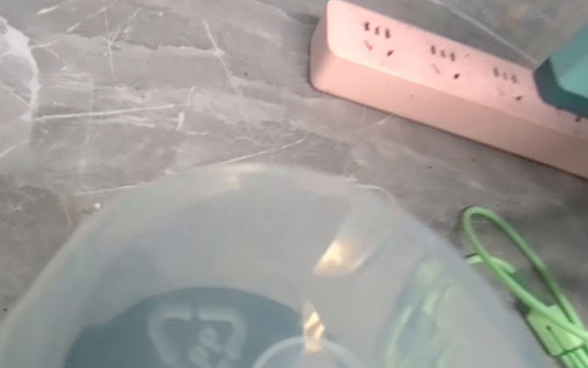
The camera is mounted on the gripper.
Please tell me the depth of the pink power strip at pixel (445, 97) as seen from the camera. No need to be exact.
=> 0.28 m.
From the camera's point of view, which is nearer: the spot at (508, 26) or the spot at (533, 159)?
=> The spot at (533, 159).
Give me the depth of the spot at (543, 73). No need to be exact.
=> 0.31 m.
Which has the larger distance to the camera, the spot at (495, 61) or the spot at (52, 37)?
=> The spot at (495, 61).
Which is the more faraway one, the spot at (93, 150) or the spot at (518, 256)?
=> The spot at (518, 256).
